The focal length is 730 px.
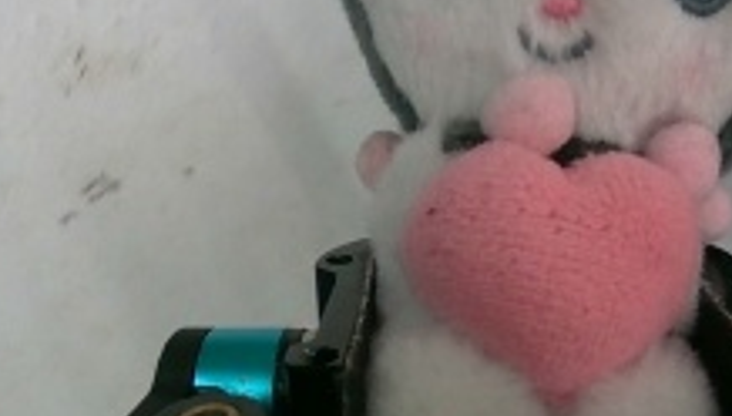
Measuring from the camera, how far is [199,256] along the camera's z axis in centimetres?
16.9

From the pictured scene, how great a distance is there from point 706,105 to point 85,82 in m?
0.158

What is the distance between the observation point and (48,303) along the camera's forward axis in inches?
6.72

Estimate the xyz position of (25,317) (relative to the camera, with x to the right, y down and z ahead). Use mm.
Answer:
(-76, 25, 170)

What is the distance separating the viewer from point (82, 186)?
178mm

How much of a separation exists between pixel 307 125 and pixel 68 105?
0.191 feet

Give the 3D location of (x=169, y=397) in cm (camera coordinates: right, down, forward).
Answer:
(-2.1, 2.0, 7.9)

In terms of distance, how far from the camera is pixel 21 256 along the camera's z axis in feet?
0.574

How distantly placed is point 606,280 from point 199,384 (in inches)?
1.79

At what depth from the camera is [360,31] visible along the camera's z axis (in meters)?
0.078

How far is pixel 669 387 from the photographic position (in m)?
0.064

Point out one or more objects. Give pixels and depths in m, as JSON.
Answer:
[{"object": "pink heart", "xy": [555, 246], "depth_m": 0.055}]

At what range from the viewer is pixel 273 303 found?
0.164 metres

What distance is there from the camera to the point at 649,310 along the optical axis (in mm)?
58

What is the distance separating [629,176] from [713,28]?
0.016 metres

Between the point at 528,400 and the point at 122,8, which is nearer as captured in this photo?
the point at 528,400

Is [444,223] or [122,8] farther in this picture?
[122,8]

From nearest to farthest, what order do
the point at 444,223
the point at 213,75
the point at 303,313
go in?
the point at 444,223 → the point at 303,313 → the point at 213,75
